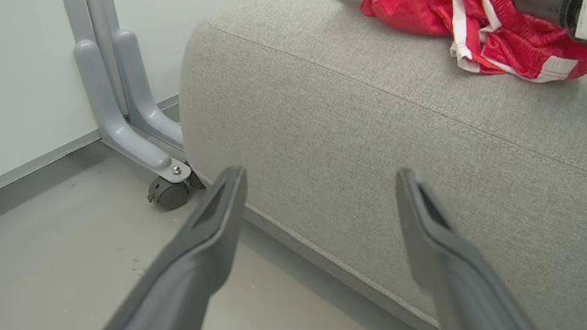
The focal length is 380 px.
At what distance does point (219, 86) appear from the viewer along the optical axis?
0.465 metres

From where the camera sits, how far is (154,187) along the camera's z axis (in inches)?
26.40

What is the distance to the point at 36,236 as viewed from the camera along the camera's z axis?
0.620m

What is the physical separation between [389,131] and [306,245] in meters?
0.203

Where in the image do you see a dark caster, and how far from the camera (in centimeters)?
(167, 193), 66.2 centimeters

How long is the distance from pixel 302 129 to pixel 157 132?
42.2 cm

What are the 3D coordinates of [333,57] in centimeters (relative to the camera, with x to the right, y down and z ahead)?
(4.3, -11.2, 39.5)

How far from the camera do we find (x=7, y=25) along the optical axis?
21.41 inches

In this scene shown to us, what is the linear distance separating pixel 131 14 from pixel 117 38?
5.3cm

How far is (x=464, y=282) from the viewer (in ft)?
0.252

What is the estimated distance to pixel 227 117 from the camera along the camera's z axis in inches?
18.48

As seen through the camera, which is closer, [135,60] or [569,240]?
[569,240]

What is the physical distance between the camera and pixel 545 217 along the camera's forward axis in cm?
29.5

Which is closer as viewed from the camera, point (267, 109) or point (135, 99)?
point (267, 109)

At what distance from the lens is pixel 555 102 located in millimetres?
318

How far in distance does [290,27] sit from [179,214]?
400 mm

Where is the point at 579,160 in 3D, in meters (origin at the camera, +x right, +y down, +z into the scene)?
(0.233, -0.004, 0.289)

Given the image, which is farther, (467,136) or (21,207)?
(21,207)
